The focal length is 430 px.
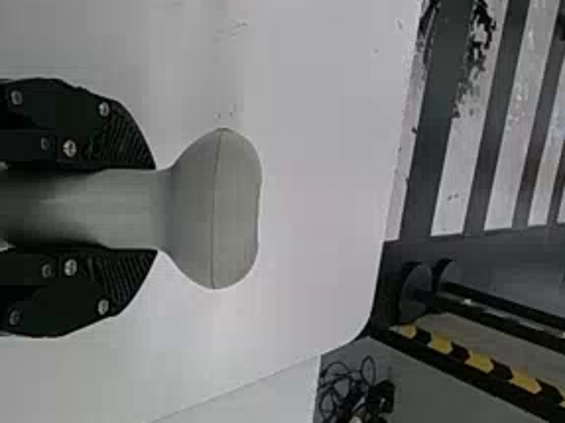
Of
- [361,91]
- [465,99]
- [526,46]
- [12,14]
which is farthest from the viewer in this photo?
[526,46]

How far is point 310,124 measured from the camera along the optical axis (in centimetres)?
34.0

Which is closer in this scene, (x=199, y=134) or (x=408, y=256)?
(x=199, y=134)

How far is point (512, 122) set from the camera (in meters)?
2.694

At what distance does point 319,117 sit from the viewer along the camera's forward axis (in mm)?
346

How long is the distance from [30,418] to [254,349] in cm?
16.2

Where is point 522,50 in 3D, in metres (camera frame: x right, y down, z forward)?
(1.478, -0.995, 2.571)

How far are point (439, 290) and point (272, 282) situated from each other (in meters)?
2.220

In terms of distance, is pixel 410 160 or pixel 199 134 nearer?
pixel 199 134

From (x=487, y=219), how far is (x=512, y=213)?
479mm

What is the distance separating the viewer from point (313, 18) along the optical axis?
31.9 centimetres

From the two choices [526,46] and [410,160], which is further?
[526,46]

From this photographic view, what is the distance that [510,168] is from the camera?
2.824m

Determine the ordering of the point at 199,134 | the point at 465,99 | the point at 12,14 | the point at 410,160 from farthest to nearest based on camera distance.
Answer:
1. the point at 465,99
2. the point at 410,160
3. the point at 199,134
4. the point at 12,14

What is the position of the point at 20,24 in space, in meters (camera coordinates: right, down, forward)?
(-0.119, -0.085, 0.194)

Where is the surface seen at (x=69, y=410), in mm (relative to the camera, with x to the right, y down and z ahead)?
(-123, 115, 250)

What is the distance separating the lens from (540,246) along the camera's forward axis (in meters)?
3.754

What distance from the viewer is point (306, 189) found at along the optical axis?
13.83 inches

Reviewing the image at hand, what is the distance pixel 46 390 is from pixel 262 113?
0.708 feet

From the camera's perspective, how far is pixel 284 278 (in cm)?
35.6

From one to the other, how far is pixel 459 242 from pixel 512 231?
36.93 inches

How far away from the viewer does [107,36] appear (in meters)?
0.221

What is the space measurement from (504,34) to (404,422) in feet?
7.053
